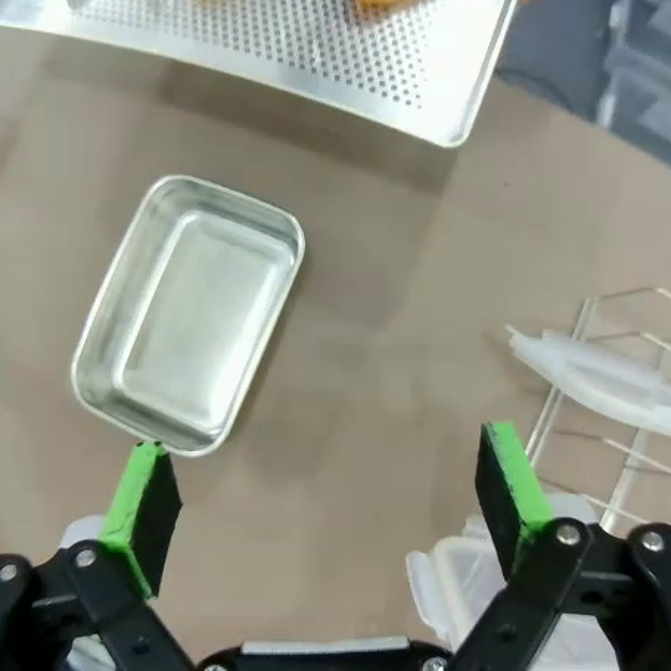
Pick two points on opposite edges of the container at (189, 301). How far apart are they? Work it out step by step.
True size: about 19.5 cm
Edges: (134, 432), (236, 192)
Size in pixels = sqrt((236 - 134)^2 + (432 - 192)^2) = 261 px
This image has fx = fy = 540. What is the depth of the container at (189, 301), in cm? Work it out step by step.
Depth = focal length * true size / size in pixels = 540 * 19.5 / 261 = 40.3 cm
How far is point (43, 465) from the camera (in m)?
0.41
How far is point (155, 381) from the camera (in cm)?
41.2
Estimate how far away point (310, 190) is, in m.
0.43
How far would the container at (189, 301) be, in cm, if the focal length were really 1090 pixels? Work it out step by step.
Depth = focal length * true size / size in pixels = 1090 * 19.5 / 261 = 81.4 cm
